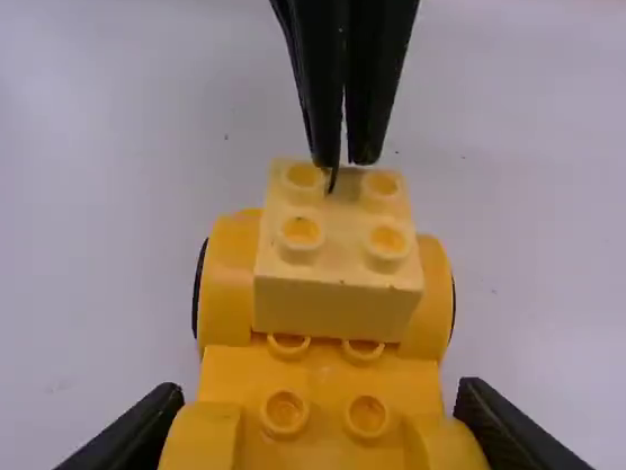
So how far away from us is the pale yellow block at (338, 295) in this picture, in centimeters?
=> 8.5
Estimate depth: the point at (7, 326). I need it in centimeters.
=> 11.4
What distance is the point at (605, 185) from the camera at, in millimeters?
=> 183
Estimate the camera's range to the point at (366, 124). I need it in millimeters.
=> 91
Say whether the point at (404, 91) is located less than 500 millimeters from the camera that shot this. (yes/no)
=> yes
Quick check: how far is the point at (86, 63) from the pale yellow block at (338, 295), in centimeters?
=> 17.1
